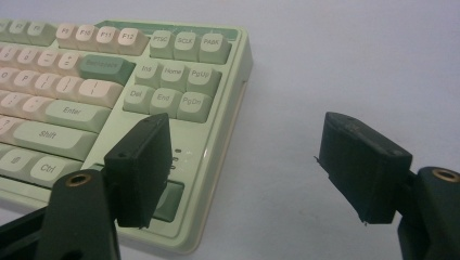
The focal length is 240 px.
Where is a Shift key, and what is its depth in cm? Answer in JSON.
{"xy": [53, 139], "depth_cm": 13.9}
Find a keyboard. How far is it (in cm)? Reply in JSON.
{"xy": [91, 77], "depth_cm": 16.4}
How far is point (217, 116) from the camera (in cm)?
14.1
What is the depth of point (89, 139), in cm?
14.0
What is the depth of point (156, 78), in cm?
15.2
